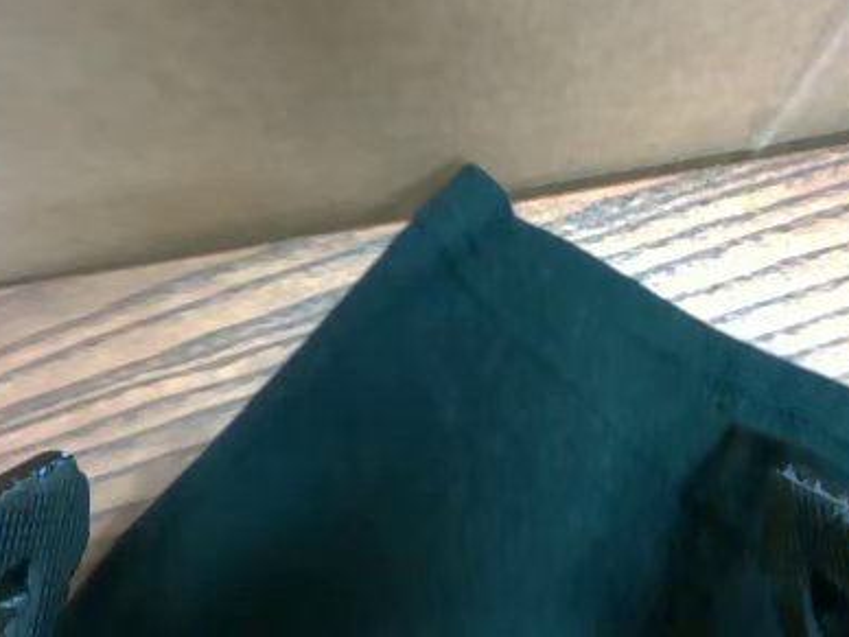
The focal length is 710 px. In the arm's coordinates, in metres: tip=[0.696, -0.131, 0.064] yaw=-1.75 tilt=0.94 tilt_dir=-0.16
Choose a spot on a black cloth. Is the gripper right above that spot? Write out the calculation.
Black cloth: pixel (493, 462)
Spot straight below the gripper: (427, 538)
Gap right in the picture: about 0.014 m
Gap up in the picture: about 0.016 m
Picture right, in the arm's axes = (cos(yaw), sin(yaw)) = (cos(-1.75), sin(-1.75)) = (-0.178, -0.984)
Picture up, in the arm's axes = (-sin(yaw), cos(yaw)) = (0.984, -0.178)
Move = gap right * picture right + gap up * picture up = 0.014 * (-0.178, -0.984) + 0.016 * (0.984, -0.178) = (0.013, -0.017) m
New position = tip + move = (0.696, -0.131) + (0.013, -0.017) = (0.709, -0.148) m
Distance to move = sqrt(0.013^2 + (-0.017)^2) = 0.021 m
Lined up (within 0.02 m)? 0.021 >= 0.02, so no
